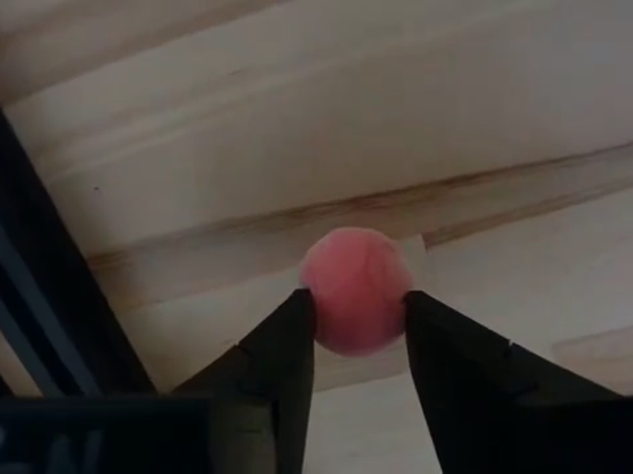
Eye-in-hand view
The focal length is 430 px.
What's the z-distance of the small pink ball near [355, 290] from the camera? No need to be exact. Approximately 10 cm.
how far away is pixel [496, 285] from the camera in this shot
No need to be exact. Approximately 12 cm.
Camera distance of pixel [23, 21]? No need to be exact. Approximately 11 cm.
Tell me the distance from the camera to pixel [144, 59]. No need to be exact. Approximately 11 cm.
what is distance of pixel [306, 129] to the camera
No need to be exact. Approximately 11 cm.
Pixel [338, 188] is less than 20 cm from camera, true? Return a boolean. True
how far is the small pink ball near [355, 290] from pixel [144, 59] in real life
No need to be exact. Approximately 8 cm.
